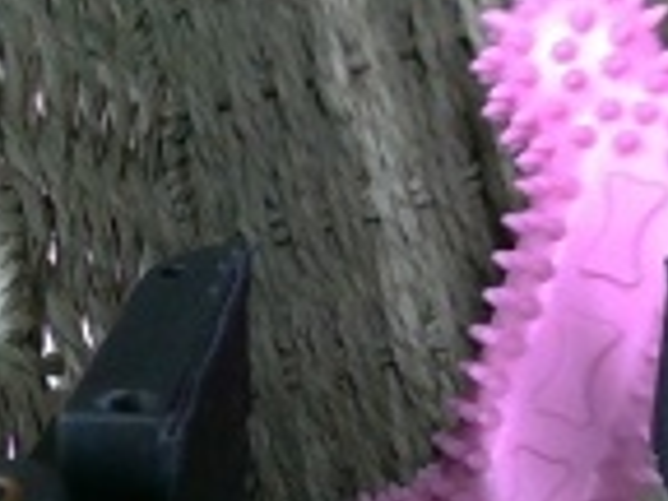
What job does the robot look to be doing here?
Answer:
It looks like it's reaching to pick up or place a dog toy at a woven basket.
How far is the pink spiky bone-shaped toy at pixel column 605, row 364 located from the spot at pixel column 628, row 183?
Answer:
1.0 inches
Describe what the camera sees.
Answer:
A close, blurry view of a grey-brown woven surface with a dark gripper finger at lower left and a pink spiky rubber toy on the right.
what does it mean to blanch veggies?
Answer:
boil briefly, then chill in ice water
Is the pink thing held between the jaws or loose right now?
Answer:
can't tell, contact is out of frame
